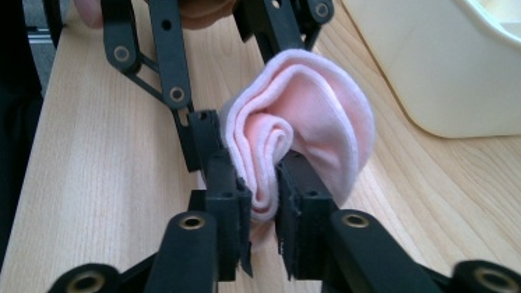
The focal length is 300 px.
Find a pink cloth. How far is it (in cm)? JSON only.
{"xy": [299, 112], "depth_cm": 8.2}
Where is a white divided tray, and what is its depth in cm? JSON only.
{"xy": [443, 29], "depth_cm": 17.4}
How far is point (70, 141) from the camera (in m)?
0.179
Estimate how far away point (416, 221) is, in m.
0.170
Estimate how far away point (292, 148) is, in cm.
9.2
